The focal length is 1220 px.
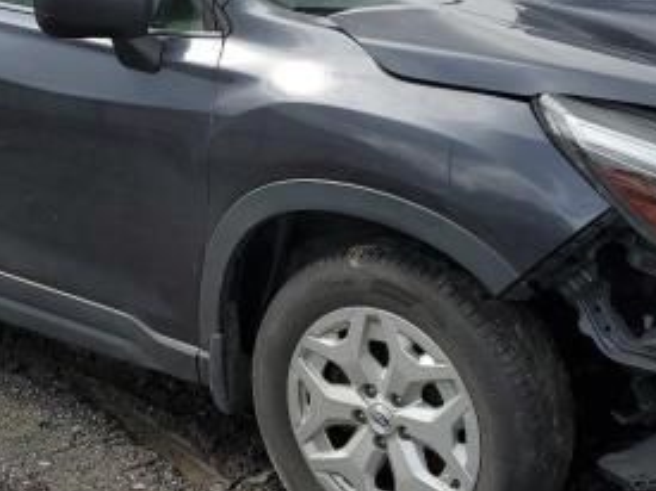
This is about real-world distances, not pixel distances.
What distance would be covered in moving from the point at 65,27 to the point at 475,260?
1153 mm

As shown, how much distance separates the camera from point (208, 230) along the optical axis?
297 cm

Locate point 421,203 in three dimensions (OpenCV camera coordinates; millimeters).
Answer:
(196, -89, 2578)

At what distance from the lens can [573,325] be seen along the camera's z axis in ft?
8.93

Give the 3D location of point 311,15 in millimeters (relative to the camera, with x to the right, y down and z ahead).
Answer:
(-41, -560, 2933)

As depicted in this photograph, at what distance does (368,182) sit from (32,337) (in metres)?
2.12

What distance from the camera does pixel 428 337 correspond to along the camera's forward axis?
8.72ft

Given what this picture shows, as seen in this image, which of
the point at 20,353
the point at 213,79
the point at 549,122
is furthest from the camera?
the point at 20,353

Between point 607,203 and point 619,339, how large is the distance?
0.29 meters

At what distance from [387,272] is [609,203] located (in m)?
0.53

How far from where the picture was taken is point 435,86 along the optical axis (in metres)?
2.62

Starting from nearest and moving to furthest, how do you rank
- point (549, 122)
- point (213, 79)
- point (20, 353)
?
point (549, 122) → point (213, 79) → point (20, 353)

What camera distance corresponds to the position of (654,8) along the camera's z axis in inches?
110

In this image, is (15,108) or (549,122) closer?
(549,122)

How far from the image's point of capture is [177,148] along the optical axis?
2982 millimetres

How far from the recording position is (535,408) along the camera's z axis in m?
2.56

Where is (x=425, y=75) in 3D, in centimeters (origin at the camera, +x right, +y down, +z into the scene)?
(21, -37, 262)

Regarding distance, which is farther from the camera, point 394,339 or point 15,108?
point 15,108

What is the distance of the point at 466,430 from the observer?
2.66 m

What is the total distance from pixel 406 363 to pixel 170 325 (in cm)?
73

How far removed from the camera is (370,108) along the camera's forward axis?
2.66m

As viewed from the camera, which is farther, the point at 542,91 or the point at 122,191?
the point at 122,191

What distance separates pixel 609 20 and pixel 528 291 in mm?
704
